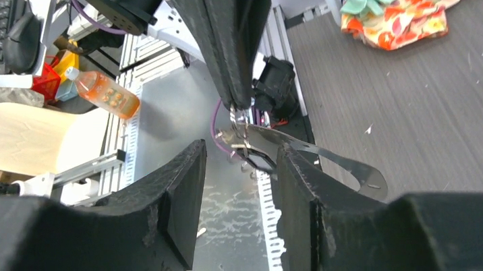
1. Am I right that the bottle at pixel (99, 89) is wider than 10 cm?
No
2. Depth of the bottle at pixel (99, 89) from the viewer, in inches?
Around 29.1 in
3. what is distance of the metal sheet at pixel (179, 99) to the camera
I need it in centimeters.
Around 79.3 cm
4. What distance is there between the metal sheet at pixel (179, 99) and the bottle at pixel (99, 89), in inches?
Around 7.9 in
